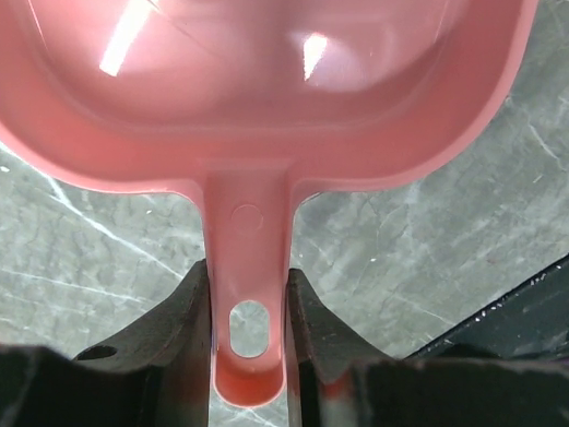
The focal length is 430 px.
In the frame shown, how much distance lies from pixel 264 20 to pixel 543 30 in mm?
89

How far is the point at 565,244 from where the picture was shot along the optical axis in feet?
0.679

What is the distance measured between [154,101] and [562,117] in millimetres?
147

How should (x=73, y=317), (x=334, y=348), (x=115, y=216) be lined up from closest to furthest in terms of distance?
(x=334, y=348)
(x=115, y=216)
(x=73, y=317)

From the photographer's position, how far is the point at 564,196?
0.611 ft

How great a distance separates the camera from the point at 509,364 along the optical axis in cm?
3.4

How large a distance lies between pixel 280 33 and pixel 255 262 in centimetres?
7.0

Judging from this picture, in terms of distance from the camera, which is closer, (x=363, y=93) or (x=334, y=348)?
(x=334, y=348)

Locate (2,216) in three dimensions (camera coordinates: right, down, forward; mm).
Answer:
(-124, 1, 182)

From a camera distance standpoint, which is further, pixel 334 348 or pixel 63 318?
pixel 63 318

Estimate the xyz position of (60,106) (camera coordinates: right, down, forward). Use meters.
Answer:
(-0.071, -0.034, 0.133)

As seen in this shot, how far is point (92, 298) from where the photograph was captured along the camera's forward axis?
223mm

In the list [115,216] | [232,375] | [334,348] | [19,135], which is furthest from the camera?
[115,216]

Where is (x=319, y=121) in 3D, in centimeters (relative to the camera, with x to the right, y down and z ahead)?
(1.2, -3.1, 14.5)

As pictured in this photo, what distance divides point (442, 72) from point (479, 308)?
0.159m

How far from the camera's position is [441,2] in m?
0.127

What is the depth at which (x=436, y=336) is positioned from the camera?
26.0 cm

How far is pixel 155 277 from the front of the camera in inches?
8.42

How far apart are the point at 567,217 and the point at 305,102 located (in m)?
0.137

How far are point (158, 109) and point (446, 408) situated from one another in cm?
13.3

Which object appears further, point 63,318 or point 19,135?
point 63,318

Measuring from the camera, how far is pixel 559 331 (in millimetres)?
254

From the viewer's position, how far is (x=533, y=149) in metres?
0.169
